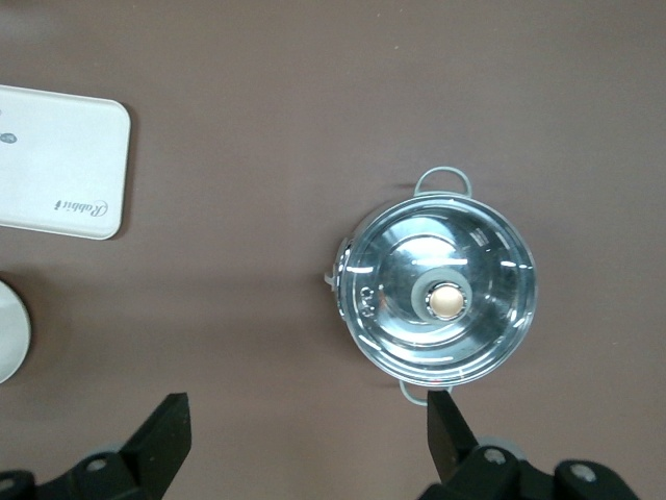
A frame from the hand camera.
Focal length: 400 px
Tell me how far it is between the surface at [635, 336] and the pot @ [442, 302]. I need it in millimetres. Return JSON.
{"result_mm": 393}
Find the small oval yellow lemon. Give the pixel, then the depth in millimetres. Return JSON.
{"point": null, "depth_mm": null}
